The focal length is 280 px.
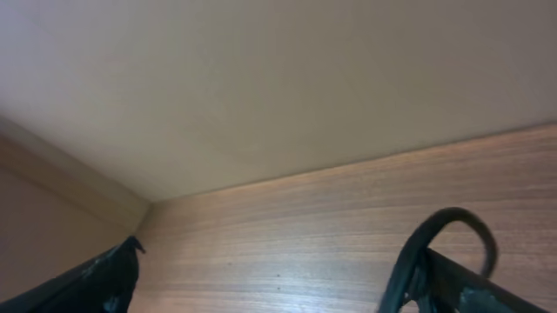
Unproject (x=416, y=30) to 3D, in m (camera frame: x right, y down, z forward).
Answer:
(0.156, -0.139, 0.309)

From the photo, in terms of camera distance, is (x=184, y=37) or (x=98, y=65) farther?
(x=98, y=65)

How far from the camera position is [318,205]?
502 mm

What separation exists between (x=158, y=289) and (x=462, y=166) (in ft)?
2.165

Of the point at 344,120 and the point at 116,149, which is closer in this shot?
the point at 344,120

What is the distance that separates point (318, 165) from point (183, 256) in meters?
0.389

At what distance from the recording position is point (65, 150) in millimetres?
773

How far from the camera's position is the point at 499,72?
1.062 ft

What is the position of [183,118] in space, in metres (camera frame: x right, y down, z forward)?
(-0.176, -0.071, 0.536)

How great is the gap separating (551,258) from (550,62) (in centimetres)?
20.6

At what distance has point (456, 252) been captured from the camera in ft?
1.086

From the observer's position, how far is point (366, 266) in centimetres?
38.6

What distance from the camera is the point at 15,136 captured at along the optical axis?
0.721 meters

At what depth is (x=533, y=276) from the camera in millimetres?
279

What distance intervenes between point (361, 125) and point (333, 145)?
69 mm

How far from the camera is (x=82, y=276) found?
69mm

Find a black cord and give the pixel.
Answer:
(453, 213)

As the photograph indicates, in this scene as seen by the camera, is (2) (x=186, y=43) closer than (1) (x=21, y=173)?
Yes

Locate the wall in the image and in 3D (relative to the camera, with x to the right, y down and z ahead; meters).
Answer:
(260, 87), at (-0.023, -0.104, 0.429)
